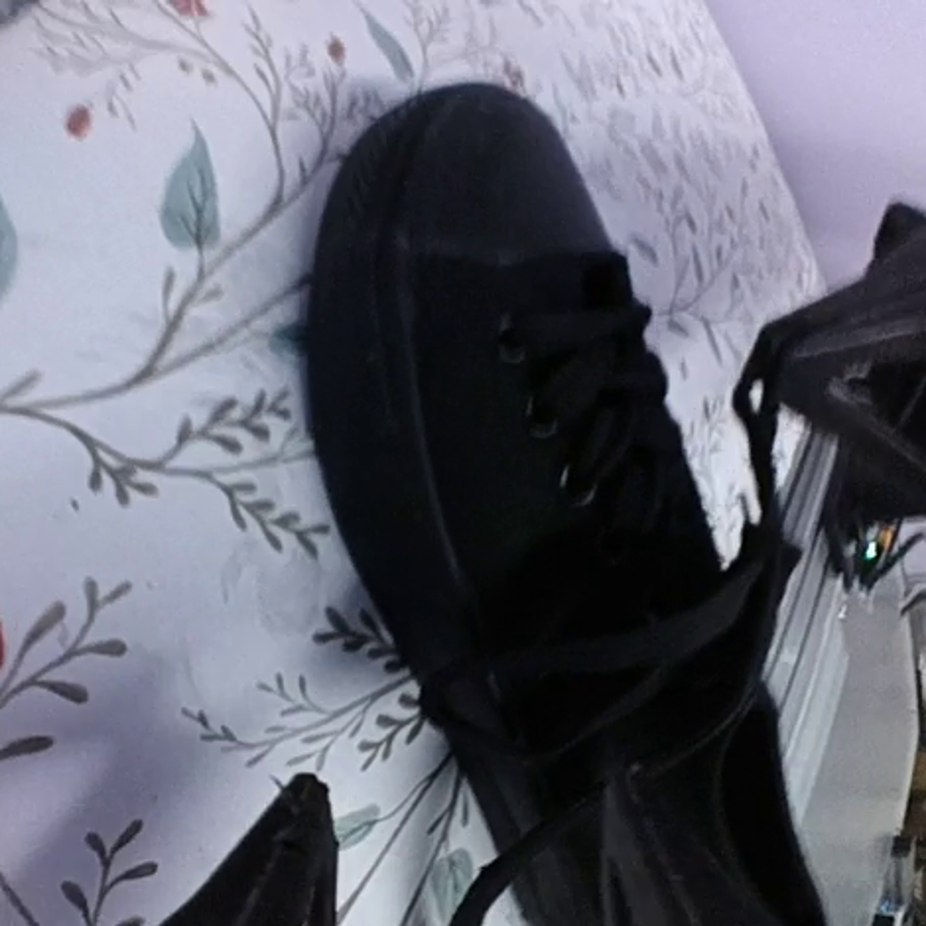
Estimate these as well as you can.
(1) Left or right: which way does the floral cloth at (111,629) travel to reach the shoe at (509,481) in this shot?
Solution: right
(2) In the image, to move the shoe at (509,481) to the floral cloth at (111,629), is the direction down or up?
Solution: down
